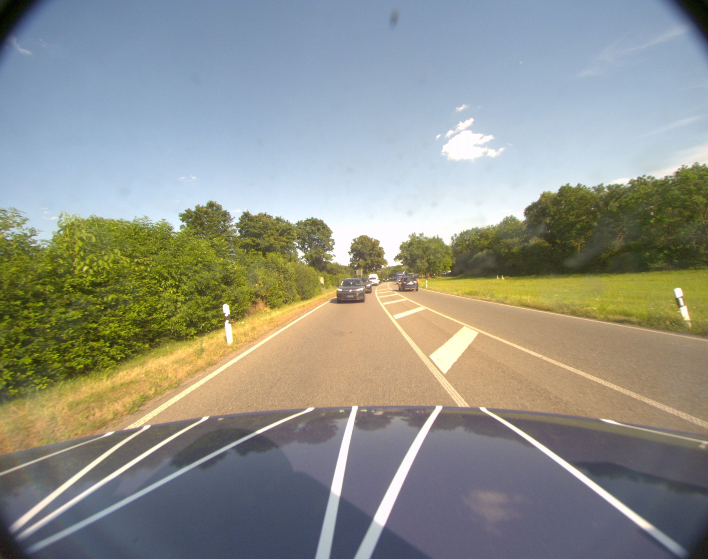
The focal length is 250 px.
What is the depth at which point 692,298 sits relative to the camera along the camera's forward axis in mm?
11117

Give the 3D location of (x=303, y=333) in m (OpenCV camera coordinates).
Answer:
(-1.66, 1.62, 7.90)

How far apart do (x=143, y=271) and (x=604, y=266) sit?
60.1m

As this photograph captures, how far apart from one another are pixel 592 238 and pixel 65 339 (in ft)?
204

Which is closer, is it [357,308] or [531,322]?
[531,322]

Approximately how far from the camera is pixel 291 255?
56372 mm

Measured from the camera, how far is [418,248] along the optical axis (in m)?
77.2

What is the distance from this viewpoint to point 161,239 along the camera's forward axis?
6.82 meters

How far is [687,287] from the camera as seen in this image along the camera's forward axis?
55.7 feet

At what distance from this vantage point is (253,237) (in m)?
50.6

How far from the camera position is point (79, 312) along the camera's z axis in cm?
457

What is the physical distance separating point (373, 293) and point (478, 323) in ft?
57.6

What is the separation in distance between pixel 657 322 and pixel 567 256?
174 ft

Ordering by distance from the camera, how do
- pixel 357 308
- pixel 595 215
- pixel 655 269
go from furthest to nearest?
pixel 595 215, pixel 655 269, pixel 357 308

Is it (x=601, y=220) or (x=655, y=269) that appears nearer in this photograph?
(x=655, y=269)

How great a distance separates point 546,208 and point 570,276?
2656 cm

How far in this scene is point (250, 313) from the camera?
494 inches

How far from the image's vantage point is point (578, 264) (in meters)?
45.4

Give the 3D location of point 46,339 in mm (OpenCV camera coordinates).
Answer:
(-5233, 966, 4207)

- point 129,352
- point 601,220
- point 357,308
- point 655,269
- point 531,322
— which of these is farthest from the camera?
point 601,220

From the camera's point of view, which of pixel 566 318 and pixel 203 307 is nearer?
pixel 203 307

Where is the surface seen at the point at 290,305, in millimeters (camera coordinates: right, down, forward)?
(-4466, 1631, 17176)

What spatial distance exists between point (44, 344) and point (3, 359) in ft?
1.42
